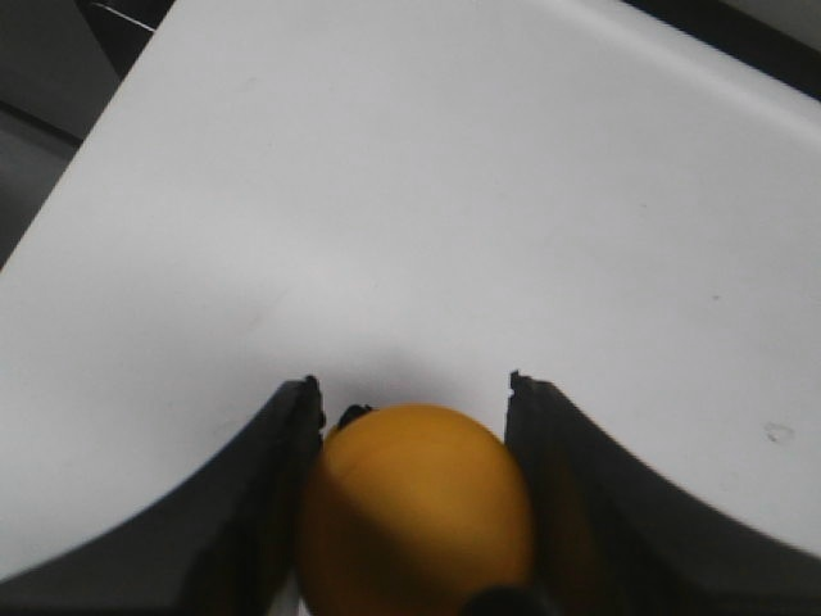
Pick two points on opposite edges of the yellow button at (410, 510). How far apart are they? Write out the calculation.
True span ≈ 3.8 cm
Opposite edges: (303, 510), (529, 510)
Span in pixels = 529 - 303 = 226 px
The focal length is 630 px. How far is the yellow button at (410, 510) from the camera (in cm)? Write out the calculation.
Distance = focal length · true span / span in pixels = 630 · 3.8 / 226 = 10.6 cm
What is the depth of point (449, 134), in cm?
20.7
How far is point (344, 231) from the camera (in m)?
0.20
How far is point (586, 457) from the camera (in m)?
0.09
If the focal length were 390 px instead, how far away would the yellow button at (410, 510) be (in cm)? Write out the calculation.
Distance = focal length · true span / span in pixels = 390 · 3.8 / 226 = 6.6 cm
